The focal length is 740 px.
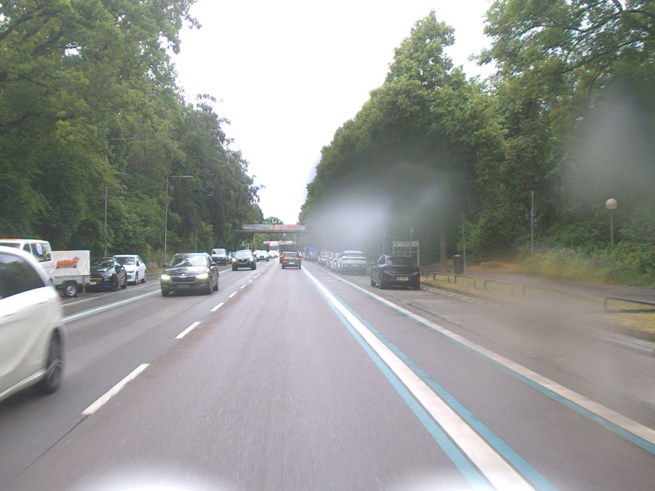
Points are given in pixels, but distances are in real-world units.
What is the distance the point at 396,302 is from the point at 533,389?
14787 millimetres

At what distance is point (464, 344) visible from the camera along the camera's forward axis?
12.7 m

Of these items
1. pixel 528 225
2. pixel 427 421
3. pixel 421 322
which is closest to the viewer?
pixel 427 421

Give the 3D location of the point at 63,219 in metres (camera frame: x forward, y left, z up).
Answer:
(37.55, 13.46, 1.25)

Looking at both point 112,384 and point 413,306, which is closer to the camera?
point 112,384

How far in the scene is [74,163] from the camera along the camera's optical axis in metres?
39.1

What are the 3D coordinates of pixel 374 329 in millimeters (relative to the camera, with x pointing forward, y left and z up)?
(15033, -953, -1617)

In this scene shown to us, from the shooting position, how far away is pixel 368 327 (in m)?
15.5

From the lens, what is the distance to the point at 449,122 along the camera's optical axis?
109ft

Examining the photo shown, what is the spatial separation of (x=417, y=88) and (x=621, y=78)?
43.5 feet

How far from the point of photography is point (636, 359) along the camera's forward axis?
11.3 m

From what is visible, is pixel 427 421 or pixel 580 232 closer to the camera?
pixel 427 421

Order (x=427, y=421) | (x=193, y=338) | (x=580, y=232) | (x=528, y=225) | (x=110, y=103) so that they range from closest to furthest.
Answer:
(x=427, y=421)
(x=193, y=338)
(x=110, y=103)
(x=580, y=232)
(x=528, y=225)

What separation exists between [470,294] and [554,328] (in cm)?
967

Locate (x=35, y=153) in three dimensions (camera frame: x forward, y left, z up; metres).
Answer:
(31.03, 12.30, 3.69)

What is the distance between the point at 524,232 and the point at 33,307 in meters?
40.1

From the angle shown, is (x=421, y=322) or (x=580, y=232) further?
(x=580, y=232)

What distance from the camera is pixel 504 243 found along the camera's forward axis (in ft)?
159

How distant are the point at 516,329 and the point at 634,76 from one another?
357 inches

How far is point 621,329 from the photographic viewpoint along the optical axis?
14141 mm

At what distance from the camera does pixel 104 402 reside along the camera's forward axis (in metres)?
7.43

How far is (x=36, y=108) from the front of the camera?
2853 centimetres

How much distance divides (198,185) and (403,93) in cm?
4350
